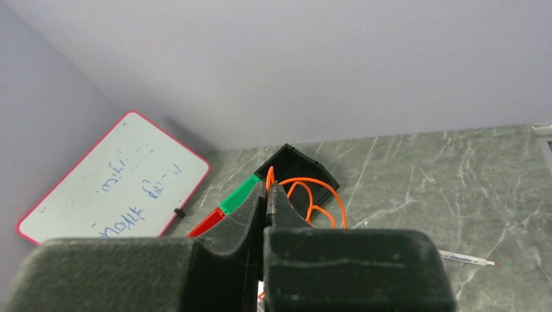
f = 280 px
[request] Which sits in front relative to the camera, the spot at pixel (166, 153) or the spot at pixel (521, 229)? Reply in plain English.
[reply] The closer one is the spot at pixel (521, 229).
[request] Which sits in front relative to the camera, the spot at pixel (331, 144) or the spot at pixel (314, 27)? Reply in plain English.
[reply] The closer one is the spot at pixel (314, 27).
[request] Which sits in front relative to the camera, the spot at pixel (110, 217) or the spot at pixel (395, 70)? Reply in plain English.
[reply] The closer one is the spot at pixel (395, 70).
